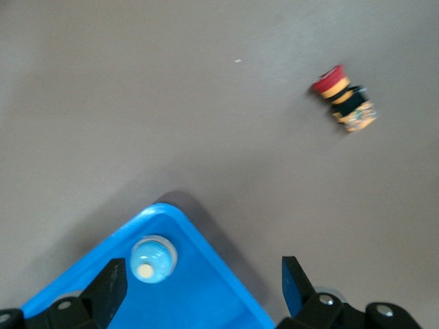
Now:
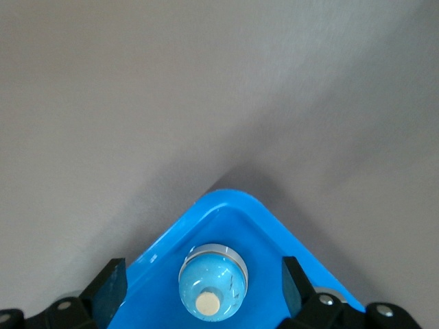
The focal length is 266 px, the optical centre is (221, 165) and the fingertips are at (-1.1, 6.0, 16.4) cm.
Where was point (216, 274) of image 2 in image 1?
[153, 254]
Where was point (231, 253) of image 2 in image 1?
[167, 243]
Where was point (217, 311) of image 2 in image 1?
[151, 276]
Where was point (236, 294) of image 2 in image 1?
[164, 267]
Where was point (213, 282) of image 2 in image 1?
[151, 258]
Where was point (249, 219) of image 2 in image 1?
[178, 225]
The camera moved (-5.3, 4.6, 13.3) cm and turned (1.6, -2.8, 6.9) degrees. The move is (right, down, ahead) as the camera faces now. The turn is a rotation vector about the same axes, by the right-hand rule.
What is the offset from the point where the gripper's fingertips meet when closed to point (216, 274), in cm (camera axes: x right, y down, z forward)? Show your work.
Match in image 1: (153, 254)
Lens distortion: small
Corrected for the turn = (153, 254) rotated by (-1.6, 2.8, -6.9) degrees = (178, 268)
Shift in x = 178 - 216 = -38 px
Pixels from centre = 178 - 221 = -43 px
Depth = (focal length × move right - pixels from centre × move ahead) / shift = (266 × (-5.3) - (-43) × 13.3) / (-38) = (-1409.8 - (-571.9)) / (-38) = -837.9 / (-38) = 22.1 cm
Right of the camera = (x - centre x) × depth / focal length = (216 - 221) × 22.1 / 266 = -0.4 cm
Down from the camera = (y - centre y) × depth / focal length = (274 - 165) × 22.1 / 266 = 9.1 cm
From the fingertips = (right, down, depth) - fingertips = (-0.4, 9.1, 22.1) - (-1.1, 6.0, 16.4) = (0.7, 3.1, 5.7) cm
If I closed now, would that point be between the fingertips? no
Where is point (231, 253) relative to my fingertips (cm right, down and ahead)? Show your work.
Match in image 1: (167, 243)
Lens distortion: small
Corrected for the turn = (167, 243) rotated by (-1.6, 2.8, -6.9) degrees = (190, 256)
Shift in x = 190 - 231 = -41 px
Pixels from centre = 190 - 221 = -31 px
Depth = (focal length × move right - pixels from centre × move ahead) / shift = (266 × (-5.3) - (-31) × 13.3) / (-41) = (-1409.8 - (-412.3)) / (-41) = -997.5 / (-41) = 24.3 cm
Right of the camera = (x - centre x) × depth / focal length = (231 - 221) × 24.3 / 266 = 0.9 cm
Down from the camera = (y - centre y) × depth / focal length = (253 - 165) × 24.3 / 266 = 8.0 cm
From the fingertips = (right, down, depth) - fingertips = (0.9, 8.0, 24.3) - (-1.1, 6.0, 16.4) = (2.0, 2.0, 7.9) cm
If I closed now, would that point be between the fingertips? no
